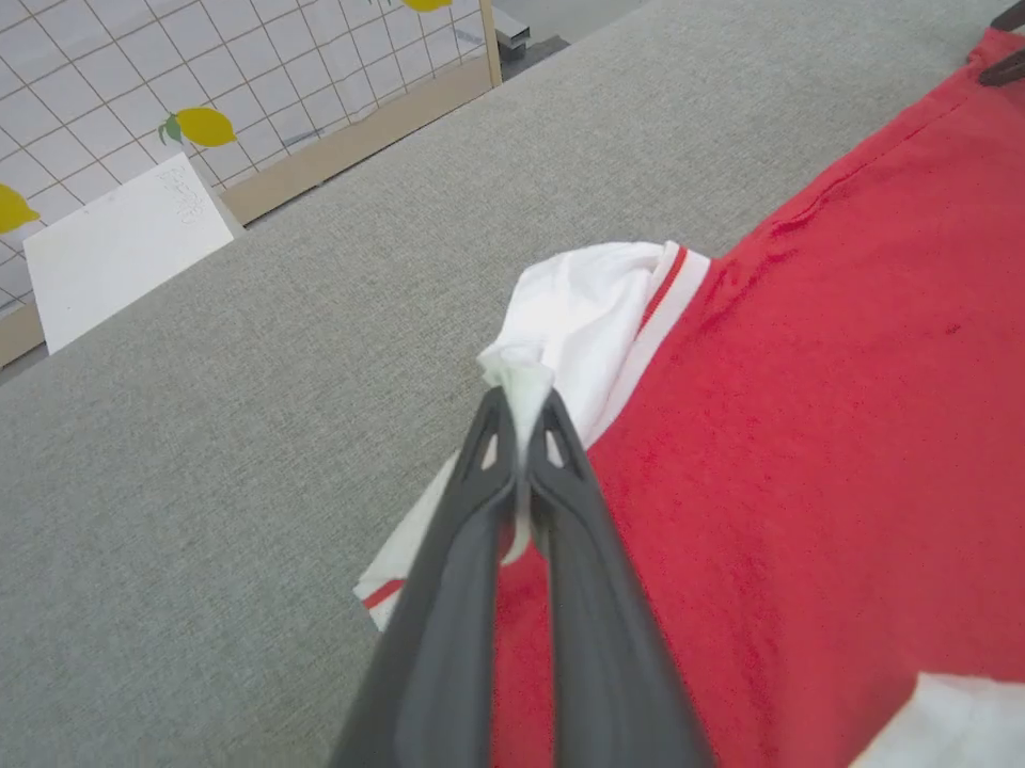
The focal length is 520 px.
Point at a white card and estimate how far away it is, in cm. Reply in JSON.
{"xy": [127, 244], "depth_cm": 58.3}
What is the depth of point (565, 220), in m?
0.231
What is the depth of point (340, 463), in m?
0.187
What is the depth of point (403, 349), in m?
0.209
